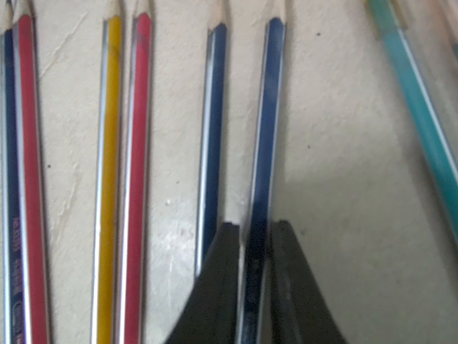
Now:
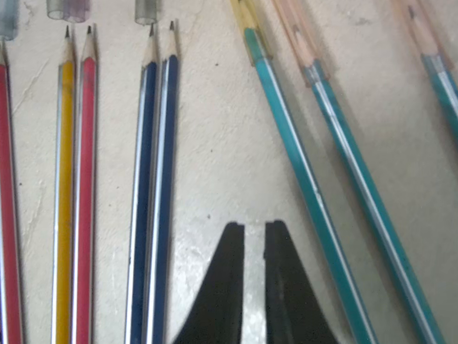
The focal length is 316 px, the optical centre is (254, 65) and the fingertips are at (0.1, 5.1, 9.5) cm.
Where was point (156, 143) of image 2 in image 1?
[227, 130]
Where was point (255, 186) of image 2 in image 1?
[371, 199]
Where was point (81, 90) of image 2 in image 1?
[133, 54]
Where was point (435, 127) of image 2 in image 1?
out of view
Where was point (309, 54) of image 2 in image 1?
out of view
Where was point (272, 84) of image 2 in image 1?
[409, 66]
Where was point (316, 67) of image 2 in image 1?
out of view
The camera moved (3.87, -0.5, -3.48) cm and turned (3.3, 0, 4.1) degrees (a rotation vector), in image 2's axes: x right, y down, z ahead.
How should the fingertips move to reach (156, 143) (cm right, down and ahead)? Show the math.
Same point in image 1: (227, 130)
Lens distortion: small
Without the rotation = (227, 130) rotated by (-3.3, 0, -4.1) degrees = (232, 151)
Disparity in x = 232 - 156 = 76 px
Pixels from centre = 232 - 254 = -22 px
Depth = (focal length * move right - pixels from centre * move ahead) / disparity = (316 * 3.87 - (-22) * (-3.48)) / 76 = (1222.92 - 76.56) / 76 = 1146.36 / 76 = 15.1 cm
Right of the camera: about -4.7 cm
Down from the camera: about 3.4 cm
From the fingertips = (right, down, depth) - fingertips = (-4.7, 3.4, 15.1) - (0.1, 5.1, 9.5) = (-4.8, -1.7, 5.6) cm
Is that point where the fingertips would close? no
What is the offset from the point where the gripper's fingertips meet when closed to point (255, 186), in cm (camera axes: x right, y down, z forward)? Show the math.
Same point in image 1: (371, 199)
Lens distortion: small
Without the rotation = (371, 199) rotated by (-3.3, 0, -4.1) degrees = (384, 212)
Disparity in x = 384 - 255 = 129 px
Pixels from centre = 384 - 254 = 130 px
Depth = (focal length * move right - pixels from centre * move ahead) / disparity = (316 * 3.87 - 130 * (-3.48)) / 129 = (1222.92 - (-452.4)) / 129 = 1675.32 / 129 = 13.0 cm
Right of the camera: about 0.0 cm
Down from the camera: about 4.6 cm
From the fingertips = (right, down, depth) - fingertips = (0.0, 4.6, 13.0) - (0.1, 5.1, 9.5) = (-0.1, -0.5, 3.5) cm
Is that point where the fingertips would close? no
